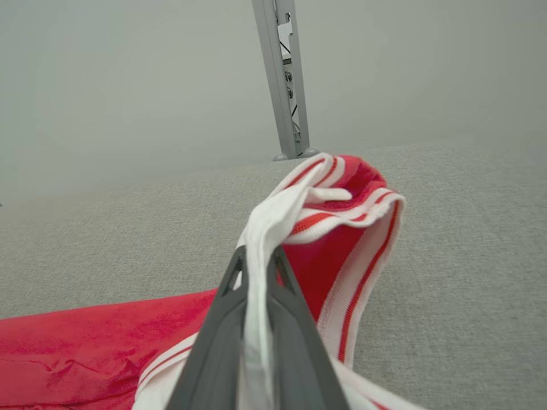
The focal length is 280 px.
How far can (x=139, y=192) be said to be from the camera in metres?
0.38

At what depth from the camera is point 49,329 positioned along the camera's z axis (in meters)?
0.18

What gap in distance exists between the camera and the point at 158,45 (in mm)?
558

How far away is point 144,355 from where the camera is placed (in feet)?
0.52

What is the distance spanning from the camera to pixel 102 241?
0.937 feet

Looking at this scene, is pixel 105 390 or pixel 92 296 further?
pixel 92 296

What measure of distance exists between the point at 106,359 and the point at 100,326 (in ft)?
0.10

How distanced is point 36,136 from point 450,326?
92.5cm

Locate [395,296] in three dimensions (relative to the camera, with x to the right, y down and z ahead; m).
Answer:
(0.077, 0.058, 0.179)

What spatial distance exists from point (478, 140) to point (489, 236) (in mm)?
188

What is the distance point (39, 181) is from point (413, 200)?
97.5cm

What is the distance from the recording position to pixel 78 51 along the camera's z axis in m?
0.57

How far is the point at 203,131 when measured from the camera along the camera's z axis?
655mm

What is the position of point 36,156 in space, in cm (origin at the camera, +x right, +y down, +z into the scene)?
(-64.9, -13.4, 72.9)

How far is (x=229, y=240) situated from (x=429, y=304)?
15.8 centimetres

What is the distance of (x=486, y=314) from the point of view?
0.528 feet

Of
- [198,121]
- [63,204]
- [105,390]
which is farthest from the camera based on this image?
[198,121]

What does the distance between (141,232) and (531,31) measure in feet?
2.25

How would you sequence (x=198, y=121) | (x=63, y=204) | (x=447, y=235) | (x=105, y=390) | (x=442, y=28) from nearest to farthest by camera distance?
(x=105, y=390) < (x=447, y=235) < (x=63, y=204) < (x=442, y=28) < (x=198, y=121)

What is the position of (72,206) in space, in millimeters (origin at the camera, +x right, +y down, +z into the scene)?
(-291, 1, 387)

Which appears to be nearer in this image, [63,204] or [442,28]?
[63,204]

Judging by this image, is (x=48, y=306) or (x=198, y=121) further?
(x=198, y=121)

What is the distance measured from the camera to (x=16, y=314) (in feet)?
0.72
